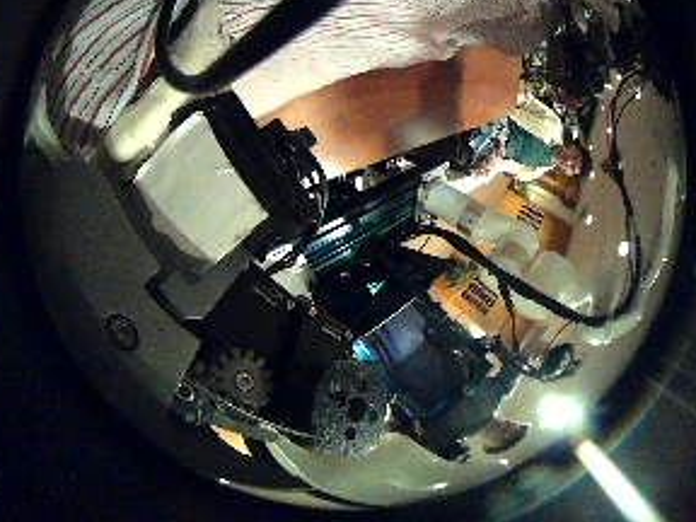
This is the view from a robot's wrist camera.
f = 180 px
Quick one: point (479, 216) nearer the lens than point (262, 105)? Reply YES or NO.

NO.

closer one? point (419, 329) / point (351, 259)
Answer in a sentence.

Pretty sure it's point (351, 259).

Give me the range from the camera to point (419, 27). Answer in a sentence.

The depth is 3.1 inches.

